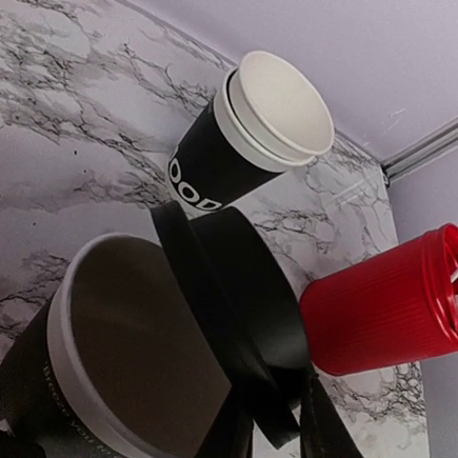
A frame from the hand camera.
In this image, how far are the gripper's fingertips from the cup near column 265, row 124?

155 millimeters

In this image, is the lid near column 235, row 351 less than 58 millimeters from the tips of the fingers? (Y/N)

Y

